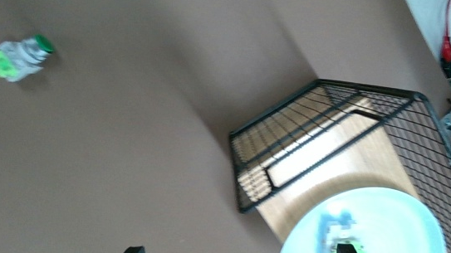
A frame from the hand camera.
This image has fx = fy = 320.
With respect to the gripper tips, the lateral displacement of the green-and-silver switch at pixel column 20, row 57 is 28.4 centimetres to the left.
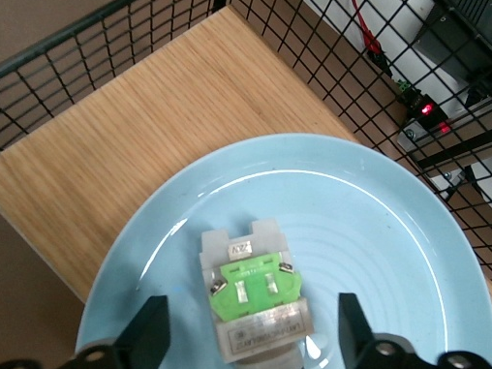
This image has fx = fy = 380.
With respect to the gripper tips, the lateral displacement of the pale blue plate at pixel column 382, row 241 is 6.4 centimetres to the right.
